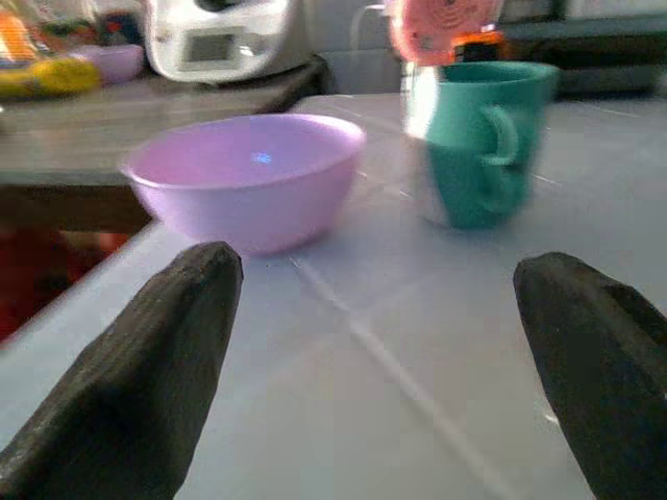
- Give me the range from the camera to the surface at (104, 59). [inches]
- 35.9 inches
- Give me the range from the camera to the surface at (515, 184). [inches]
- 8.8 inches
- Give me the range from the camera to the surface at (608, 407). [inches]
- 2.7 inches
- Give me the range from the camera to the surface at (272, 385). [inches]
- 7.0 inches
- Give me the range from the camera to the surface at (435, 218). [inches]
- 11.1 inches
